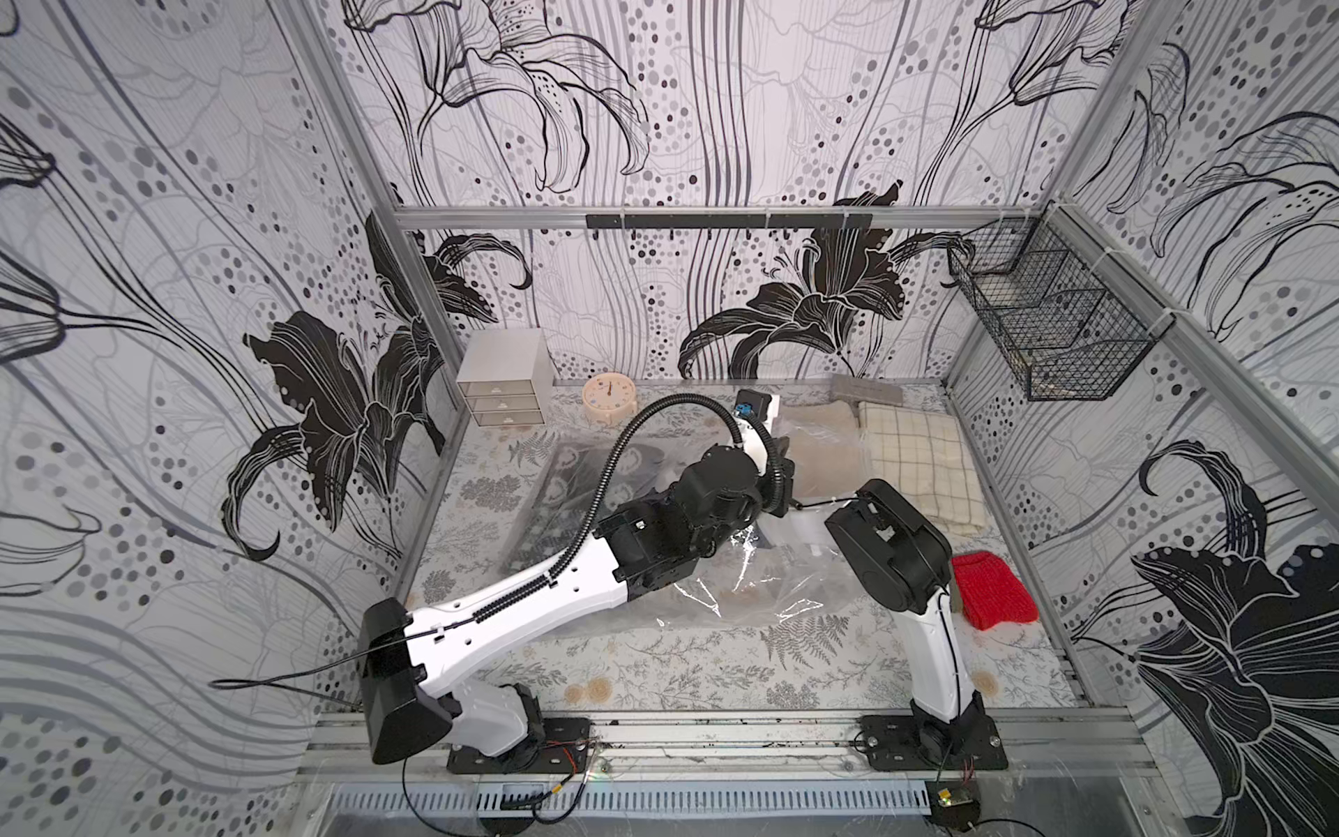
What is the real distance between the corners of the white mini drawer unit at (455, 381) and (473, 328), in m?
0.141
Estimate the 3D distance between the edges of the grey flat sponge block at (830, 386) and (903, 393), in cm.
17.2
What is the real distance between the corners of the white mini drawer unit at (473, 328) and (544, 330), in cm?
15.7
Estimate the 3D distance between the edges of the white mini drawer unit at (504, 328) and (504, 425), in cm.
21.8
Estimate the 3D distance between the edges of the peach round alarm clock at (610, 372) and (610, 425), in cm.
14.2
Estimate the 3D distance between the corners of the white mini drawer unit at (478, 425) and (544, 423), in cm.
16.1
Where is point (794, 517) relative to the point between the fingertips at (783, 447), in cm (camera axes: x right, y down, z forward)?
1.8, 9.5, 1.8
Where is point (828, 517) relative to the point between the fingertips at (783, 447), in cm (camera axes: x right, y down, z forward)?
4.4, 8.1, -5.4
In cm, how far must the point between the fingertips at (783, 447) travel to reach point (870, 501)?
12.4
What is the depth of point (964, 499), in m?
0.975
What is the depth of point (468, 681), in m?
0.536
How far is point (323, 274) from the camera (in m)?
0.774
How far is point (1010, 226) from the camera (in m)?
0.935
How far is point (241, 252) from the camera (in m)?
0.628
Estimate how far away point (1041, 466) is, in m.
0.974
